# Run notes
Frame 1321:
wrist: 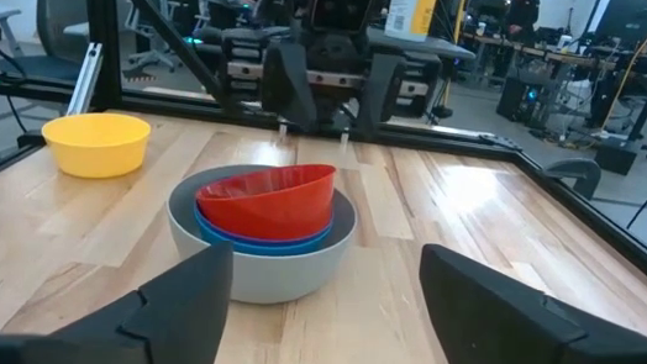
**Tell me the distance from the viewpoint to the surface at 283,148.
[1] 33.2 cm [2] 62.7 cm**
[2] 62.7 cm

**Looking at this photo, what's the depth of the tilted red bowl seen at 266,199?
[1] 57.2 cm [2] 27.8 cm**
[2] 27.8 cm

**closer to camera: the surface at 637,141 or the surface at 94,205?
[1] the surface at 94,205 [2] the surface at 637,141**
[1] the surface at 94,205

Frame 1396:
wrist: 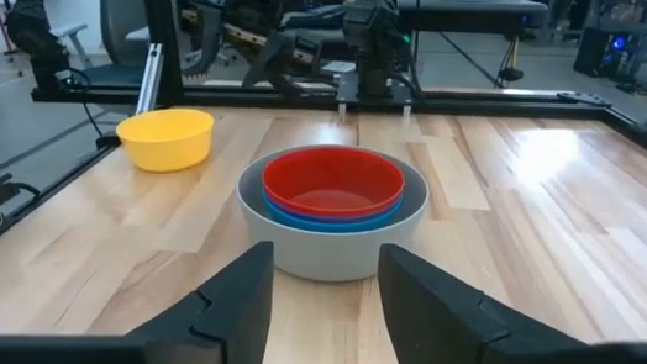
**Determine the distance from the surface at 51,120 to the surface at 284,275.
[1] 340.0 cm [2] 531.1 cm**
[1] 340.0 cm

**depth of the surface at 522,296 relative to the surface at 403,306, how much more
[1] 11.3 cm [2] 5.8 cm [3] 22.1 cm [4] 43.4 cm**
[3] 22.1 cm

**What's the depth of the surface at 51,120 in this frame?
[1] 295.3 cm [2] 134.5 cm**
[1] 295.3 cm

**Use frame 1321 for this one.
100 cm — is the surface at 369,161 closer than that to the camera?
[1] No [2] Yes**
[2] Yes

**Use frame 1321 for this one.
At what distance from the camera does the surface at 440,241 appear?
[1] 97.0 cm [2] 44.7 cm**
[2] 44.7 cm

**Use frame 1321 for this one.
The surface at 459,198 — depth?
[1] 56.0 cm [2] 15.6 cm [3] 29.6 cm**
[1] 56.0 cm

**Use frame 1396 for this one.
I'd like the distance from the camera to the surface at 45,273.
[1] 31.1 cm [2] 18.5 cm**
[1] 31.1 cm

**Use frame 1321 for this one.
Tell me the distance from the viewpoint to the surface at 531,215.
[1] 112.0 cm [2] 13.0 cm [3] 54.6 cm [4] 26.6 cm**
[3] 54.6 cm

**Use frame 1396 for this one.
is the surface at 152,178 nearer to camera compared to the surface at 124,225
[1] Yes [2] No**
[2] No

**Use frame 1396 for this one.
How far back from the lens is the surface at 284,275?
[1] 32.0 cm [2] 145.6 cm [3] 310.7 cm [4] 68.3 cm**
[1] 32.0 cm

